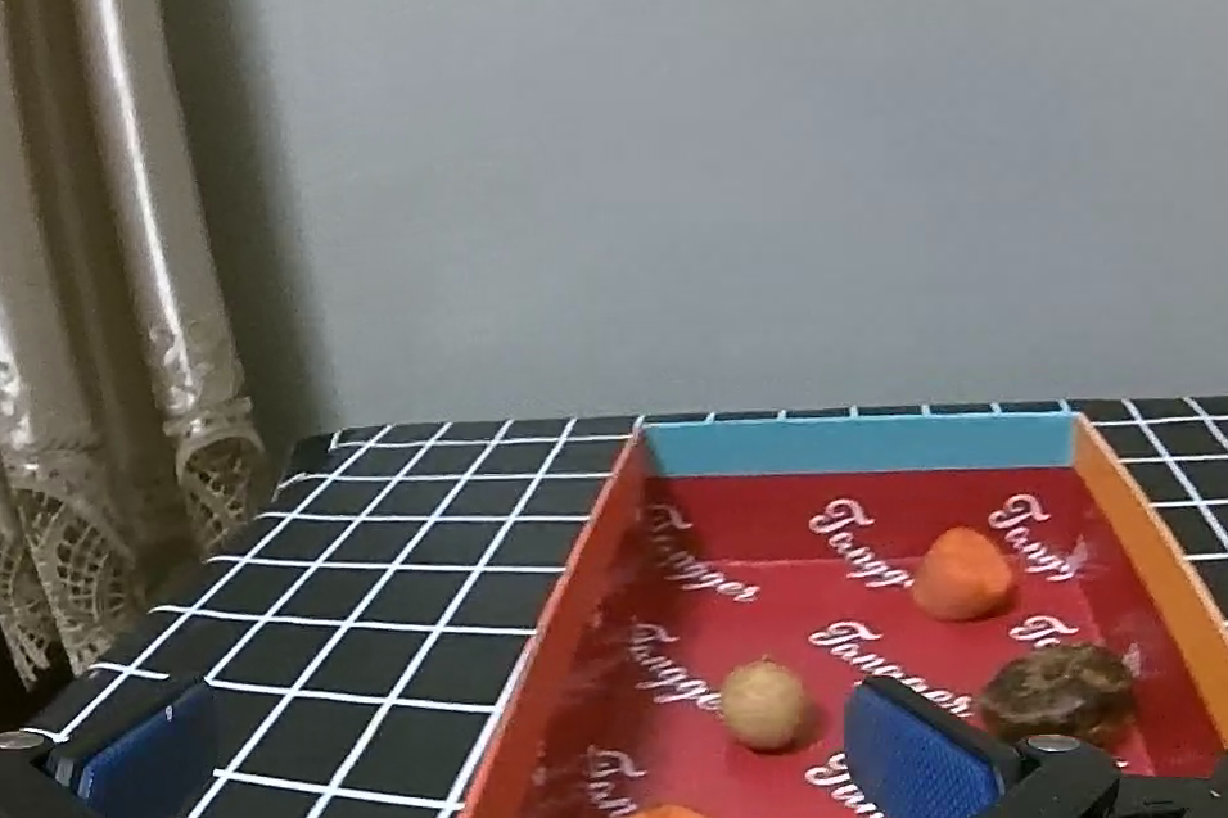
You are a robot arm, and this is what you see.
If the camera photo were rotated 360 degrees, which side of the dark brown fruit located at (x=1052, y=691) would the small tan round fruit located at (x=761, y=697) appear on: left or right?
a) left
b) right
a)
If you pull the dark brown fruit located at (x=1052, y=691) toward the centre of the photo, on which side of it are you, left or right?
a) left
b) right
a)
